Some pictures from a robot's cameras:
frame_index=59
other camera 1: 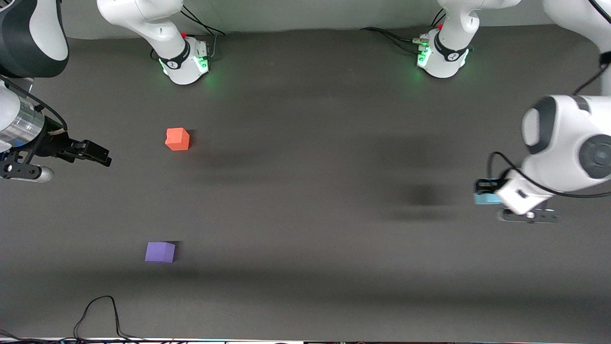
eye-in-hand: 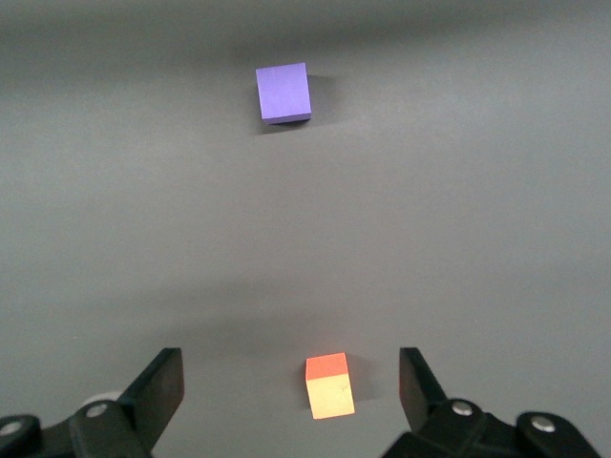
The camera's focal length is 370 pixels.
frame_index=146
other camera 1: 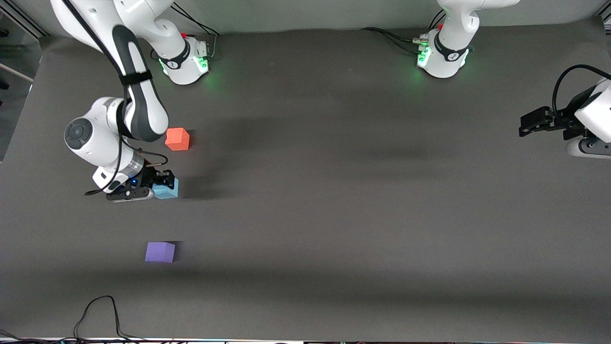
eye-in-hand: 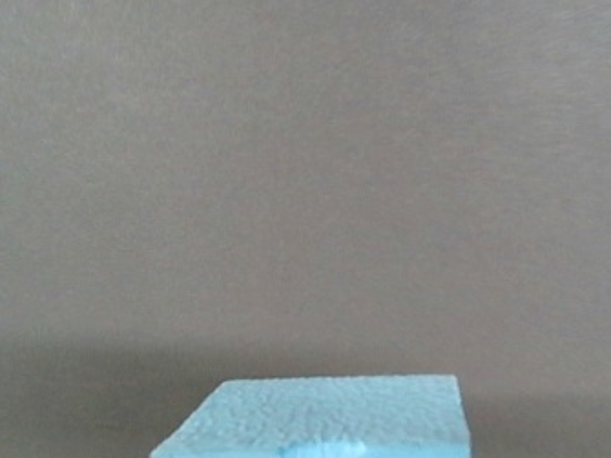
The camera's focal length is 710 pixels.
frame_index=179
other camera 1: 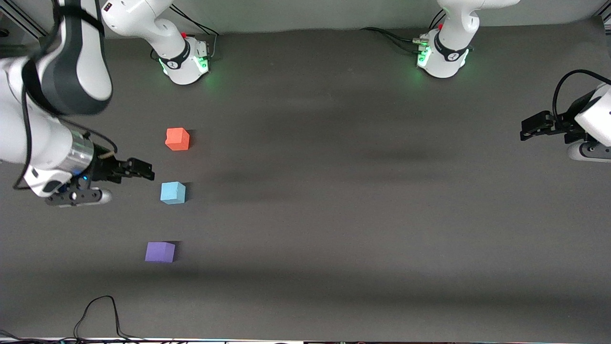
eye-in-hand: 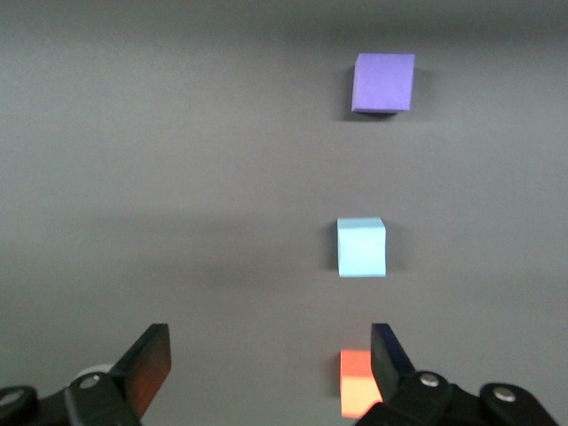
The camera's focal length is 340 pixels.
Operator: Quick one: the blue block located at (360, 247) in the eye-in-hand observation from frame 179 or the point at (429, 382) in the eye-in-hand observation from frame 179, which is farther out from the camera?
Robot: blue block located at (360, 247) in the eye-in-hand observation from frame 179
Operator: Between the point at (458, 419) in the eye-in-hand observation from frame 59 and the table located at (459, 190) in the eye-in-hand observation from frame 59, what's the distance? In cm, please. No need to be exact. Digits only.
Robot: 48
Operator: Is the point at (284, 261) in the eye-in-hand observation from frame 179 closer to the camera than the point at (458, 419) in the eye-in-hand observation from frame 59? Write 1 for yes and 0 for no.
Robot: 0
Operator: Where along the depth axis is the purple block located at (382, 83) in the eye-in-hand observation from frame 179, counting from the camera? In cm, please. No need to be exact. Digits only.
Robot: 39
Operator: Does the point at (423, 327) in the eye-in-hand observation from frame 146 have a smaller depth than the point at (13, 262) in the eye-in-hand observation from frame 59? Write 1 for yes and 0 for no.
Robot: 1
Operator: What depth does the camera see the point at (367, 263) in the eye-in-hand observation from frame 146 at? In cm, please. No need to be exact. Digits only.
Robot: 25
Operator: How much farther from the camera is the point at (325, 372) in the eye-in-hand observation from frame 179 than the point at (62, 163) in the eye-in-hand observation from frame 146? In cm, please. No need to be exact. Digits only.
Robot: 28
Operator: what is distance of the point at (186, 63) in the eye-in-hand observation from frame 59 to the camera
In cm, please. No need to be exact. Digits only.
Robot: 50
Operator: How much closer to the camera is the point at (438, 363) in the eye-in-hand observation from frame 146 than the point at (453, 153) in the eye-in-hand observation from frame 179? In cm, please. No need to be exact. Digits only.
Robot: 20
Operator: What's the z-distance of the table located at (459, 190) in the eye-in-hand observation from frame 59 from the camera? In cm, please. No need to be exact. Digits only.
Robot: 53
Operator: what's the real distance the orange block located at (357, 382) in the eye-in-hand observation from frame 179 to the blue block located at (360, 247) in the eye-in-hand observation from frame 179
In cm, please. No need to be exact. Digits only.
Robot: 20
